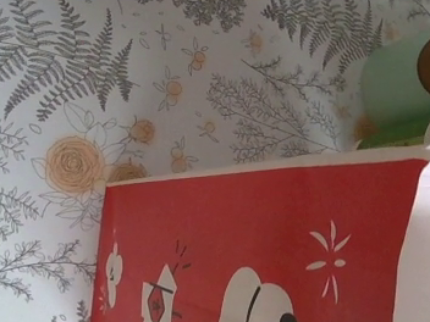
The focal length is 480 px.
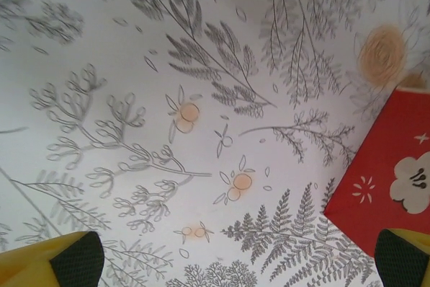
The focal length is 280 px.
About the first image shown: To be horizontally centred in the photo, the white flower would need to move right.
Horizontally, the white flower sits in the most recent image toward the right.
